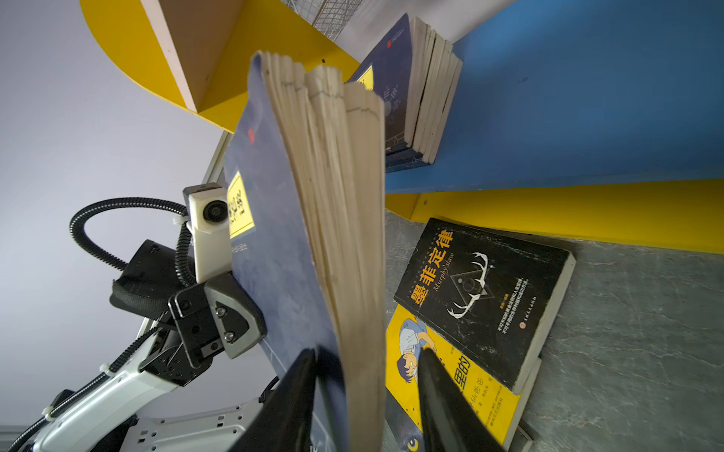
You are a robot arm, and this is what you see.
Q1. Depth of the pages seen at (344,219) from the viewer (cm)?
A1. 8.8 centimetres.

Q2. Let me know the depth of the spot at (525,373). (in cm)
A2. 25.6 centimetres.

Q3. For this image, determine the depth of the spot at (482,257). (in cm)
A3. 34.3 centimetres.

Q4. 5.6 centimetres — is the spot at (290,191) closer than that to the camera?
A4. No.

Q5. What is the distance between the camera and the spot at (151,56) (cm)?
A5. 30.6 centimetres.

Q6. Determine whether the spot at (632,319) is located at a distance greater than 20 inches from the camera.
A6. No.

